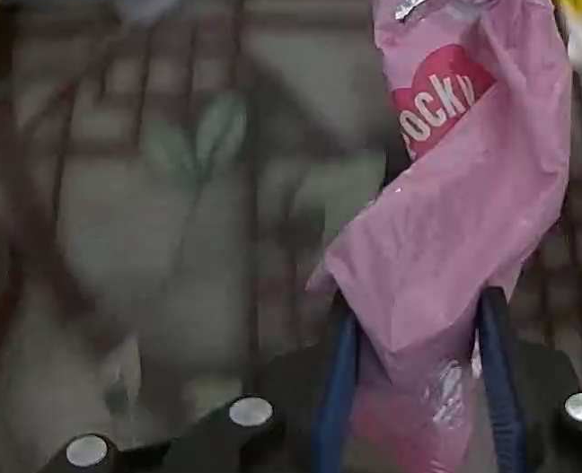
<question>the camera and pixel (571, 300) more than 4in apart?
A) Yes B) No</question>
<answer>A)</answer>
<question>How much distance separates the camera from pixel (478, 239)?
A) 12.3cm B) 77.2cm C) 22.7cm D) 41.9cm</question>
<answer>A)</answer>
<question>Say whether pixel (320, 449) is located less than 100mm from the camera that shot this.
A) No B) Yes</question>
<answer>B)</answer>
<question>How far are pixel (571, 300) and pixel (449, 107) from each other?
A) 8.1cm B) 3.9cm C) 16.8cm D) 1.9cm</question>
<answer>A)</answer>
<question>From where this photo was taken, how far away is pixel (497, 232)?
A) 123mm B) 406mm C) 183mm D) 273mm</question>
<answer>A)</answer>
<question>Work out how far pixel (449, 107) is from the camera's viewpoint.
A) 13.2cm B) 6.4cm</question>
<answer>A)</answer>
